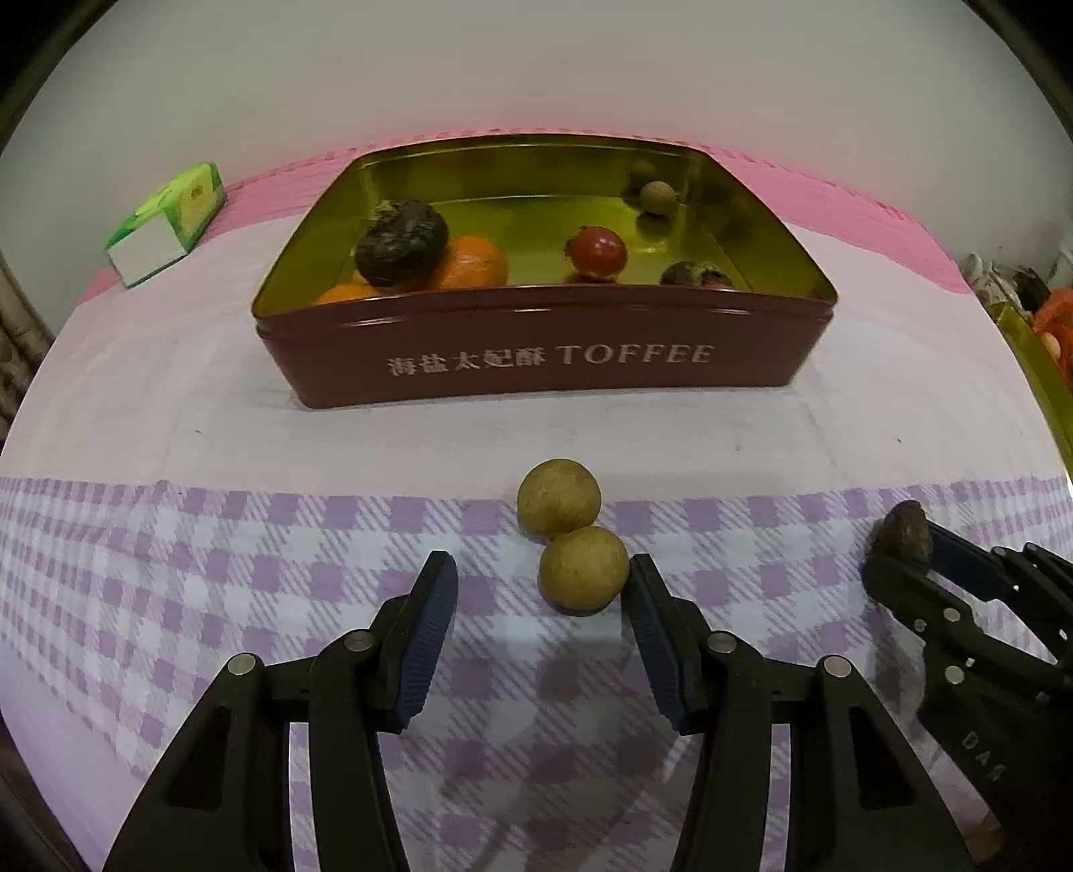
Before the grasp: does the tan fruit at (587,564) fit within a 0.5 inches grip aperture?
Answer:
nope
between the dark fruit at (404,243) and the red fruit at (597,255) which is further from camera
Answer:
the red fruit
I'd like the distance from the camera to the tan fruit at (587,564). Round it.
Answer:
around 4 inches
